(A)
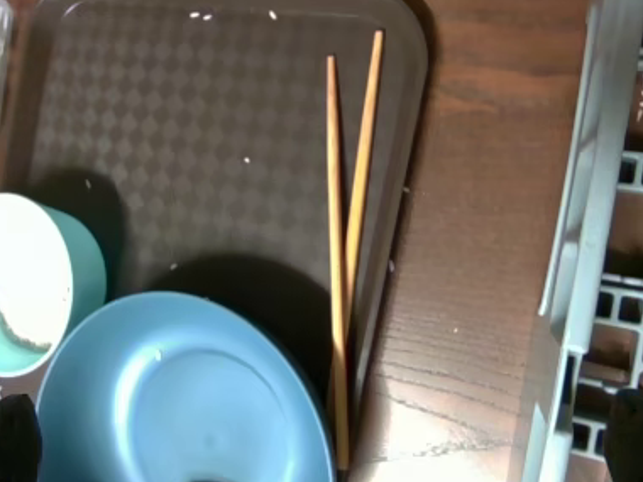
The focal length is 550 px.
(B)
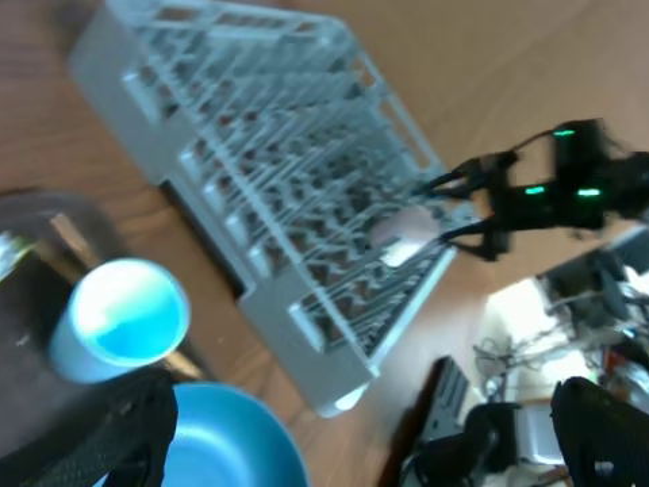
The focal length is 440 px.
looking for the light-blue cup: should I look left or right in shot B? left
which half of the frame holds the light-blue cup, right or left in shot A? left
